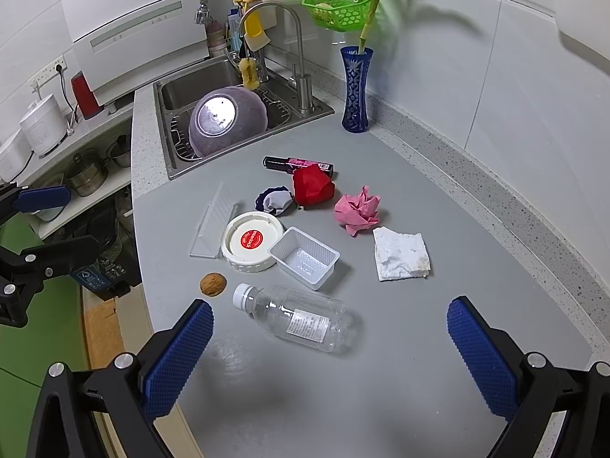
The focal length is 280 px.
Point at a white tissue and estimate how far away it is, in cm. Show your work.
Location: (400, 255)
Opposite edges: (399, 233), (404, 278)
Apparent span = sqrt((404 - 399)**2 + (278 - 233)**2) = 45 px
True span ~ 6.1 cm
Distance from the camera = focal length * true span / apparent span = 280 * 6.1 / 45 = 38.0 cm
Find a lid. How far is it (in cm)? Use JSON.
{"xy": [240, 294], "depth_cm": 30.5}
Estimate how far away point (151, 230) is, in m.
0.423
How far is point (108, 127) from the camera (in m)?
0.897
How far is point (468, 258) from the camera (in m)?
0.374
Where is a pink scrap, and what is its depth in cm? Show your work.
Location: (352, 212)
Opposite edges: (337, 221), (379, 200)
Apparent span = sqrt((379 - 337)**2 + (221 - 200)**2) = 47 px
True span ~ 6.6 cm
Distance from the camera = focal length * true span / apparent span = 280 * 6.6 / 47 = 39.3 cm
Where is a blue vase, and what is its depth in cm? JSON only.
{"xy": [355, 121], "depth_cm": 55.1}
